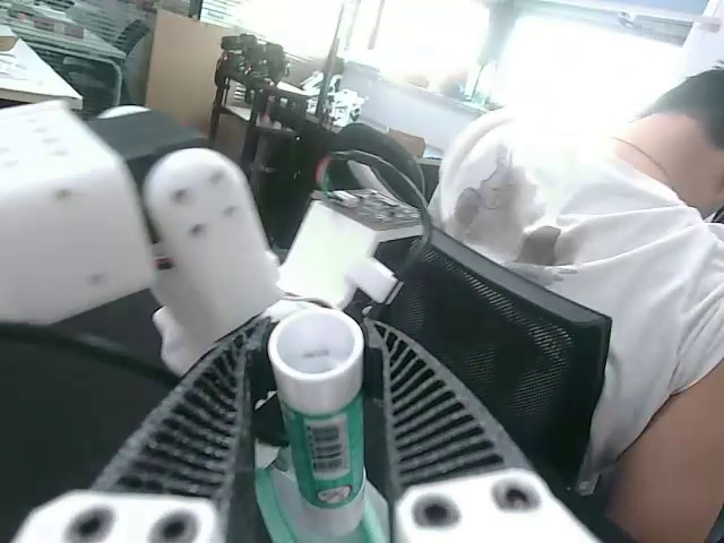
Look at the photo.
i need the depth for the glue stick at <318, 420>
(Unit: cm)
13.0 cm
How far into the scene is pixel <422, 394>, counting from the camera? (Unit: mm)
107 mm
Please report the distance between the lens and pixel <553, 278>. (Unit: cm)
49.3 cm
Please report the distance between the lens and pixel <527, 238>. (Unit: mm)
515 mm
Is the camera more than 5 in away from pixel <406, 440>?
No
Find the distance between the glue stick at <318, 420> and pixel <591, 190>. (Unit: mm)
460 mm
